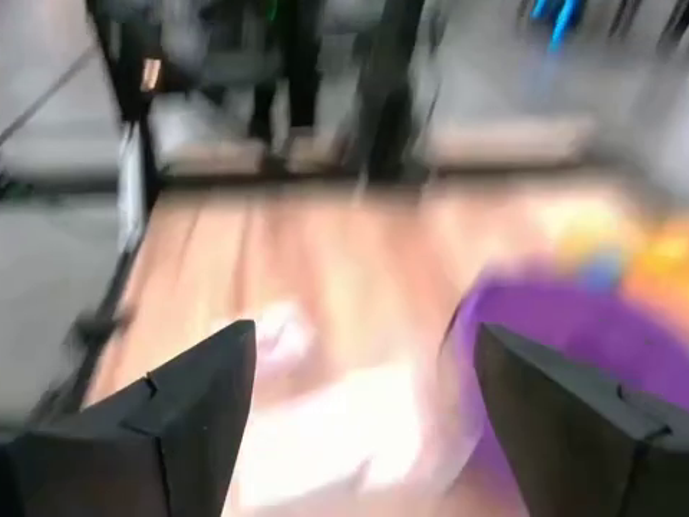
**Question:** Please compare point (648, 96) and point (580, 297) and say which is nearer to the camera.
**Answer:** Point (580, 297)

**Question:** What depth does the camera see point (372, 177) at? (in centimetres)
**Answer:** 73.4 cm

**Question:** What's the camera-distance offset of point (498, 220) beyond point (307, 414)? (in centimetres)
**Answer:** 31.2 cm

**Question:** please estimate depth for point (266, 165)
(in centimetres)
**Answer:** 77.2 cm

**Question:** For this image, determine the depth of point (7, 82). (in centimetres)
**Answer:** 326.6 cm

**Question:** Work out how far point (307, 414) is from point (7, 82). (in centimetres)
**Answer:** 402.0 cm

